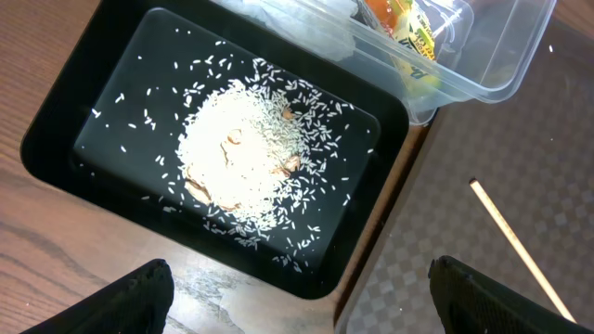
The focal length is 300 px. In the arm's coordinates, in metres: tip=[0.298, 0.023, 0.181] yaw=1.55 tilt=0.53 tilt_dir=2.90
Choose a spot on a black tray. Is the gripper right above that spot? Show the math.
Black tray: pixel (72, 157)
Where the gripper would land: (272, 214)
Gap right in the image ≈ -0.178 m
Gap up in the image ≈ 0.050 m
Image right, in the arm's axes = (cos(yaw), sin(yaw)) = (cos(1.55), sin(1.55)) = (0.021, 1.000)
Image up, in the arm's axes = (-sin(yaw), cos(yaw)) = (-1.000, 0.021)
Move = gap right × image right + gap up × image up = -0.178 × (0.021, 1.000) + 0.050 × (-1.000, 0.021) = (-0.054, -0.177) m
New position = tip + move = (0.298, 0.023) + (-0.054, -0.177) = (0.244, -0.154) m
Length of the move = √((-0.054)² + (-0.177)²) = 0.185 m
Lined up (within 0.02 m)? 0.185 ≥ 0.02, so no
